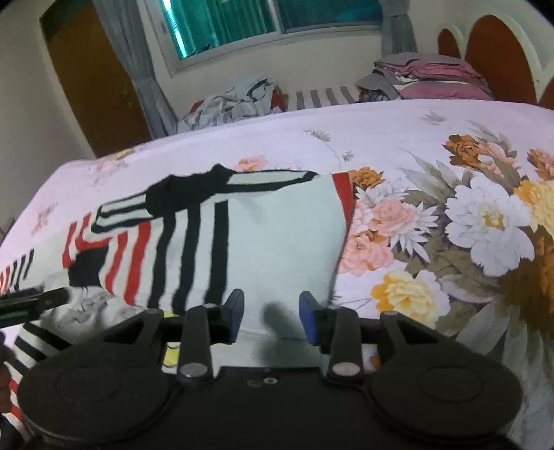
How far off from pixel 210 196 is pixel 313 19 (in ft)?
5.778

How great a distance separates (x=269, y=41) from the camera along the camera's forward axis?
1412 mm

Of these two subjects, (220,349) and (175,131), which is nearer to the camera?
(220,349)

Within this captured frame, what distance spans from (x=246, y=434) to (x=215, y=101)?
1.440 meters

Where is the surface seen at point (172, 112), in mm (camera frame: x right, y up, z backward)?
(-797, 979, -1784)

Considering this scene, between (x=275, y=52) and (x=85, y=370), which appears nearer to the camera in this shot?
(x=85, y=370)

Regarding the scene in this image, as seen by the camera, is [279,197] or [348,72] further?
[348,72]

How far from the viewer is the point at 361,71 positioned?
56.94 inches

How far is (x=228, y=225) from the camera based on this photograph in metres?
0.276

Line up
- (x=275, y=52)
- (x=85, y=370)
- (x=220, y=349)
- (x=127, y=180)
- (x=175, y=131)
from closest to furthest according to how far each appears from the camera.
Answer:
(x=85, y=370), (x=220, y=349), (x=127, y=180), (x=275, y=52), (x=175, y=131)

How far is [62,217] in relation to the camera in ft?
1.477

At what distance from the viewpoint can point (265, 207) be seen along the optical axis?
281mm

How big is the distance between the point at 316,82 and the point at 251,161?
153.4 cm

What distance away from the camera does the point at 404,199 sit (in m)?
0.256

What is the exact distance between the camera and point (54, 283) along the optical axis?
0.288m

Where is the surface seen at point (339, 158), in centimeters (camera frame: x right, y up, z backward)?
(9.3, 10.7, -33.9)

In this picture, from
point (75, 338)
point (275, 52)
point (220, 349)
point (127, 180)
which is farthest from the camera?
point (275, 52)

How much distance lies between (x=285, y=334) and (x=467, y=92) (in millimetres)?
1051

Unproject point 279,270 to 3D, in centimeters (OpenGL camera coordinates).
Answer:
(0.6, -3.0, -21.9)

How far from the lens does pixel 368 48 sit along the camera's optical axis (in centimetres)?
133.4

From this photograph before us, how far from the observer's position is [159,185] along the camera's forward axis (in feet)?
1.310

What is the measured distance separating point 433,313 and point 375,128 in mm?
324

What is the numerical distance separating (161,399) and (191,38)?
2126 mm
